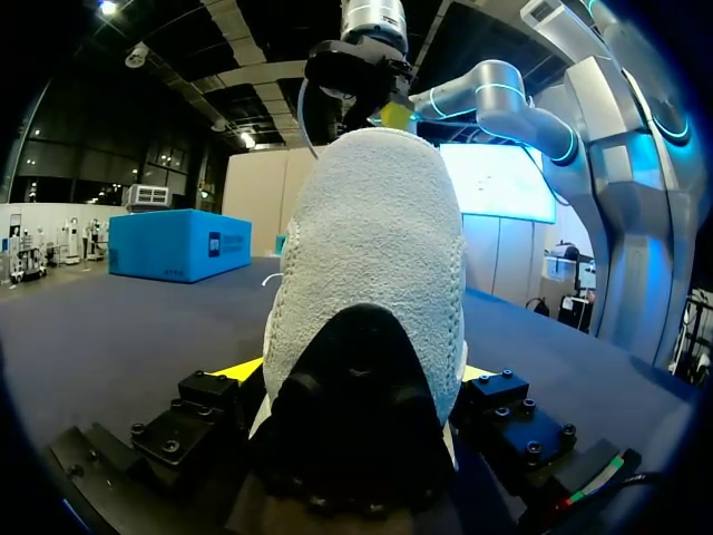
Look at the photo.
Point (240, 194) is how far from the camera? Measure in m.
Answer:
2.431 m.
What is the depth value of point (304, 159)? Measure in m.
Answer:
2.358 m.
Work out how far point (199, 100) is from the camera's viewpoint. Measure in m.
Answer:
3.411 m.
Between point (240, 194) and point (296, 231), what's the distance? Measure in m.
Answer:
2.857 m.
Which of the two, point (163, 312) or point (400, 271), is further from the camera?
Answer:
Point (163, 312).
How far away from the viewer does point (296, 231) sit? Measure in m.
Answer:
0.073 m.
Find the distance between point (176, 275) and the camera. Measure in m.
Answer:
0.364 m.
how far away is point (176, 275) from point (304, 159)
Measure in m.
Answer:
2.365 m.
